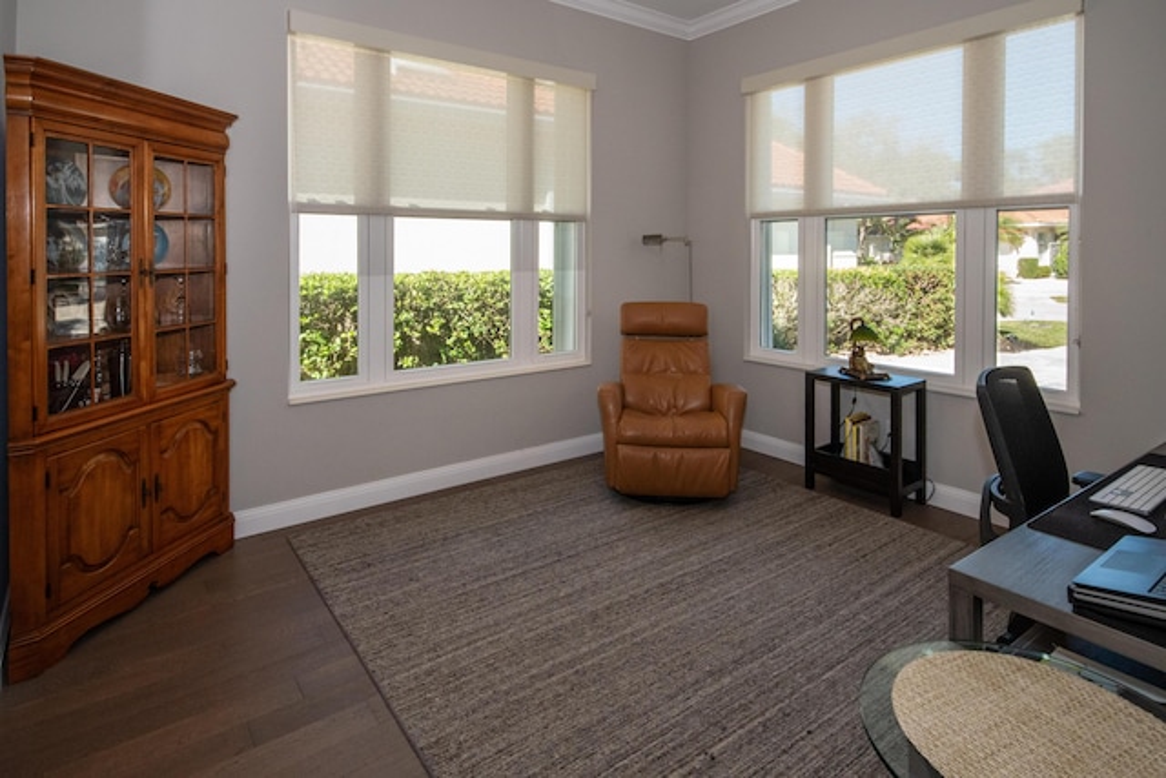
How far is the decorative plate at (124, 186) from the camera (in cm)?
271.7
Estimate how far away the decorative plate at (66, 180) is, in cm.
250.2
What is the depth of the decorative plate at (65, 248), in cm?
252.3
